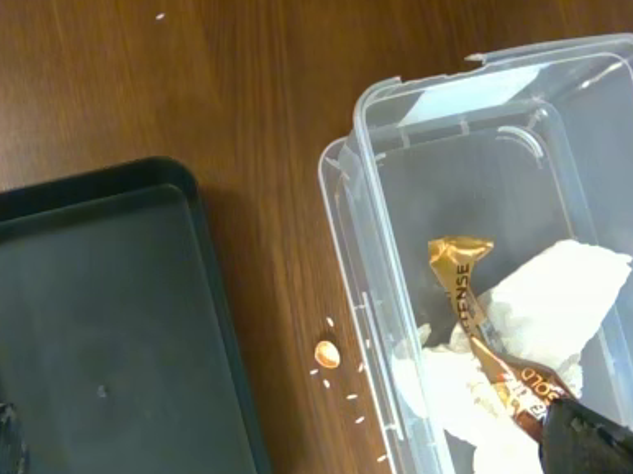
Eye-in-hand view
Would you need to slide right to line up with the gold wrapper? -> yes
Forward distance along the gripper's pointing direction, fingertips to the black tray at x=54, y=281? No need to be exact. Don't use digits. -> twenty-three centimetres
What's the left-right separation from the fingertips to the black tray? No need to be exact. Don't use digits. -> sixteen centimetres left
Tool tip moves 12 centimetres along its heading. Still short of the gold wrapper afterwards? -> yes
